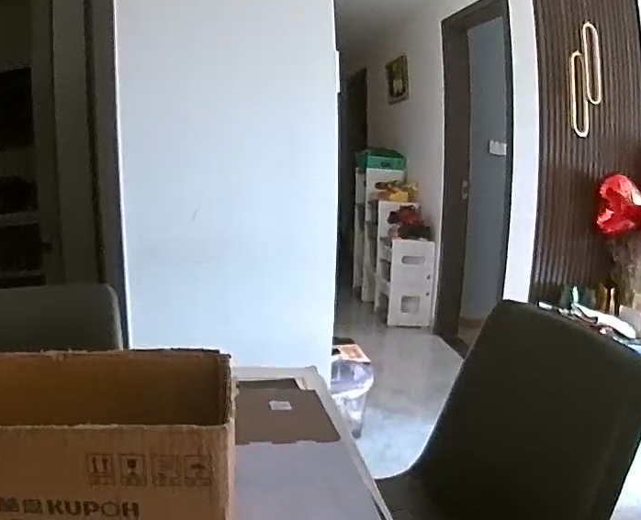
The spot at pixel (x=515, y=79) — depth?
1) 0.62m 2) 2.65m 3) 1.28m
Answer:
2
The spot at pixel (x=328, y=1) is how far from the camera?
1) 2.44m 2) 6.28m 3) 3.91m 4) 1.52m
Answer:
4
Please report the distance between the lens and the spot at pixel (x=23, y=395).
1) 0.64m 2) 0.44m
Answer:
2
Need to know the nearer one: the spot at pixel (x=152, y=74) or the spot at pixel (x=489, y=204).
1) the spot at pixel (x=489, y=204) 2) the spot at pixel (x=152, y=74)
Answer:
2
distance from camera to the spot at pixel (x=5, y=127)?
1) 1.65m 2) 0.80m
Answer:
1
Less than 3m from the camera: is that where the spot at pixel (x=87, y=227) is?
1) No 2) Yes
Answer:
2
